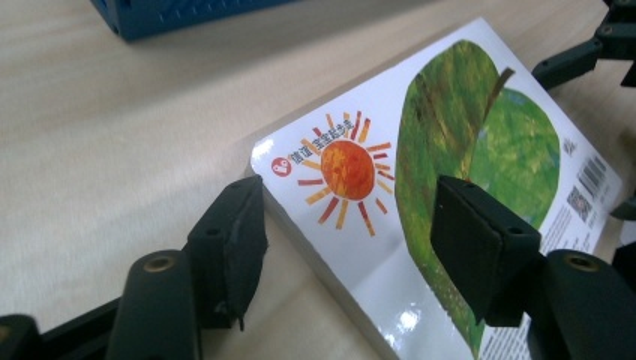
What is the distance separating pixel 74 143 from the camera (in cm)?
9.7

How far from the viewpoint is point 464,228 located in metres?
0.080

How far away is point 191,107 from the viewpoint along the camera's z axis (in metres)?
0.116

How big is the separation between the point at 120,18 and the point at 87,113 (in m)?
0.032

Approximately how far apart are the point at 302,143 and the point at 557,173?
0.142m

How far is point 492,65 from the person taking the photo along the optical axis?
0.596 feet

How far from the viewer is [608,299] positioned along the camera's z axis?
0.054 metres

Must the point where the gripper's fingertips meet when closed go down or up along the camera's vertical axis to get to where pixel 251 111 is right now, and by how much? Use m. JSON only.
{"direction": "up", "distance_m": 0.034}

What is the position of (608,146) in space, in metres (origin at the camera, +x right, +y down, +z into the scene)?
(0.211, -0.025, 0.235)

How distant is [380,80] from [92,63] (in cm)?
10.7

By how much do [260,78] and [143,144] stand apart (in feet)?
0.171

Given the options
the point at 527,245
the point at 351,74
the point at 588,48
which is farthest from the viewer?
the point at 588,48

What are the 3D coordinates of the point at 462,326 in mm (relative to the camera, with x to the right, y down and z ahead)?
(45, 46, 101)

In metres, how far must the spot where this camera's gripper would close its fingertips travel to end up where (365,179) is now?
0.010

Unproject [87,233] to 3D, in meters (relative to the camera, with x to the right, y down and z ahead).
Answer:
(-0.064, 0.015, 0.090)

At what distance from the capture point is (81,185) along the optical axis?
0.094 metres

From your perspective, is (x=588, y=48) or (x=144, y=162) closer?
(x=144, y=162)

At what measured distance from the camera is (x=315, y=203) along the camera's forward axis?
0.113 m

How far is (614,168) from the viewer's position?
0.739ft

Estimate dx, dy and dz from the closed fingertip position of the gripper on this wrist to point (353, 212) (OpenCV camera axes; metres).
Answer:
(0.003, 0.004, 0.004)

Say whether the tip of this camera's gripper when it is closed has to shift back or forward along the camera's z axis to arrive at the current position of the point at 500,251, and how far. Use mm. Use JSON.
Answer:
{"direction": "back", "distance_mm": 47}

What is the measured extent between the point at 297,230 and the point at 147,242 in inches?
1.78

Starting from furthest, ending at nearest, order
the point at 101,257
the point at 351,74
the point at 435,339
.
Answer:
the point at 351,74 > the point at 435,339 > the point at 101,257

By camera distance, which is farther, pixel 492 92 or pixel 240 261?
pixel 492 92

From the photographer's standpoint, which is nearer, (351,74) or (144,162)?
(144,162)

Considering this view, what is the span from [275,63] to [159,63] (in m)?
0.045

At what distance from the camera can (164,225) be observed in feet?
0.322
